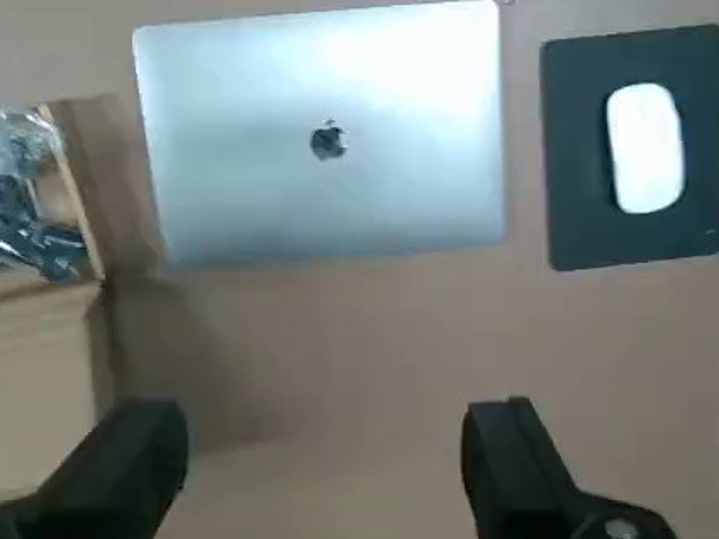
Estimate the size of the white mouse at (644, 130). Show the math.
Real size: about 11.1 cm
Edge pixels: (639, 83), (653, 210)
Apparent size = sqrt((653 - 639)^2 + (210 - 83)^2) = 128 px
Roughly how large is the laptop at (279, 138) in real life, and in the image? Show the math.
Real size: about 30.4 cm
Edge pixels: (150, 148), (500, 122)
Apparent size = sqrt((500 - 150)^2 + (148 - 122)^2) = 351 px
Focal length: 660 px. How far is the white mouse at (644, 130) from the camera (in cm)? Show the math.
Distance = focal length * real size / apparent size = 660 * 11.1 / 128 = 57.2 cm
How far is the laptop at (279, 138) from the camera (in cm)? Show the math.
Distance = focal length * real size / apparent size = 660 * 30.4 / 351 = 57.2 cm
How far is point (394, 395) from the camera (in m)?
0.628
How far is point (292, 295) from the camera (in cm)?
60.3
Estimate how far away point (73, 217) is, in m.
0.574
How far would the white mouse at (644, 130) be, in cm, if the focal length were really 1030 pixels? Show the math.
Distance = focal length * real size / apparent size = 1030 * 11.1 / 128 = 89.3 cm
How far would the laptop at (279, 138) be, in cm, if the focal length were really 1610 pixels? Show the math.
Distance = focal length * real size / apparent size = 1610 * 30.4 / 351 = 139.4 cm
